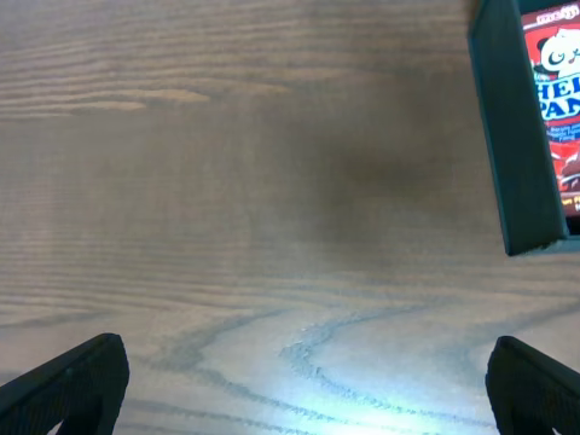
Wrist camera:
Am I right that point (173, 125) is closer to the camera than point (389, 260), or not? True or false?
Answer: False.
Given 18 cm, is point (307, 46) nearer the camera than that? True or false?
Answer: False.
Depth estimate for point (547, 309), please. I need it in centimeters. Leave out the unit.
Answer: 26.1
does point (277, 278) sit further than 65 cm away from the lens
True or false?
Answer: False.
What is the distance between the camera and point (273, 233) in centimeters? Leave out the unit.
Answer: 31.0
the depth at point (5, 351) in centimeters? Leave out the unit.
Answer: 33.7
